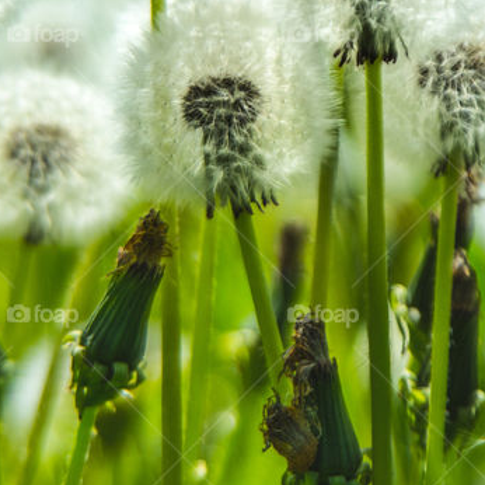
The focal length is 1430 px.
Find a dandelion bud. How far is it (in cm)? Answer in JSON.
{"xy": [121, 318], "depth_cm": 27.2}
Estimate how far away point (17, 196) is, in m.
0.323
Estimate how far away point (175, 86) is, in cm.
27.5
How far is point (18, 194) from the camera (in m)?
0.323
